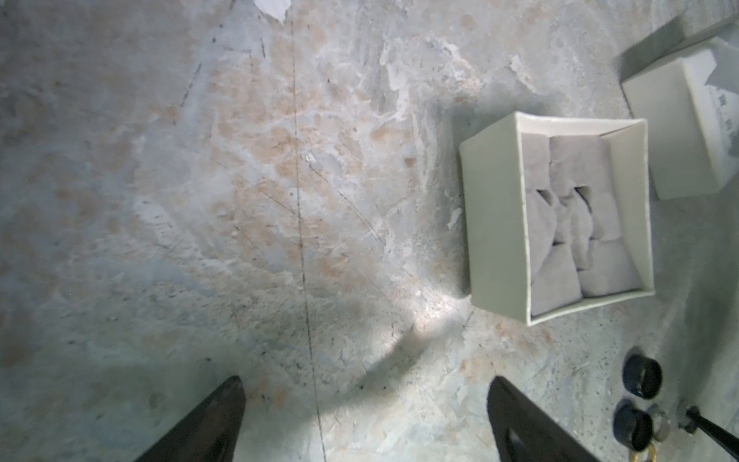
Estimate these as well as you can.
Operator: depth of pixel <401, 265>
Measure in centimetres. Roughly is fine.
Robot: Its depth is about 11cm.
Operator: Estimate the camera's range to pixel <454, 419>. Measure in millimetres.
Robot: Pixel <454, 419> sits about 123mm away.
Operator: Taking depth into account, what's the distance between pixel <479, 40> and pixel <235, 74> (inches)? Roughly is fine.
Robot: It's about 4in.
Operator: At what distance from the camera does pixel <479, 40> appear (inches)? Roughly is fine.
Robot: 5in or so.
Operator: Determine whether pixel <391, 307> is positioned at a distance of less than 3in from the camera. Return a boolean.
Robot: False
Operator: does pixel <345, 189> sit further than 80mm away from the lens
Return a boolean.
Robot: True
